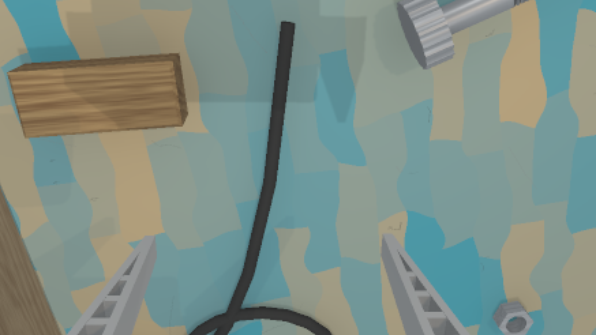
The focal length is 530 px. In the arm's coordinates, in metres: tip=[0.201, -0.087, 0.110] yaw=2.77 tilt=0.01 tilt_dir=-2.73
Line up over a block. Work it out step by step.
Block: pixel (100, 94)
Spot straight below the gripper: (269, 165)
Error right in the image ≈ -0.064 m
Error up in the image ≈ 0.036 m
Image right, in the arm's axes = (cos(yaw), sin(yaw)) = (cos(2.77), sin(2.77)) = (-0.932, 0.363)
Image up, in the arm's axes = (-sin(yaw), cos(yaw)) = (-0.363, -0.932)
Move = error right × image right + error up × image up = -0.064 × (-0.932, 0.363) + 0.036 × (-0.363, -0.932) = (0.047, -0.057) m
New position = tip + move = (0.201, -0.087) + (0.047, -0.057) = (0.248, -0.144) m
Distance to move = √(0.047² + (-0.057)²) = 0.074 m
Already lined up (within 0.02 m)? 0.074 ≥ 0.02, so no
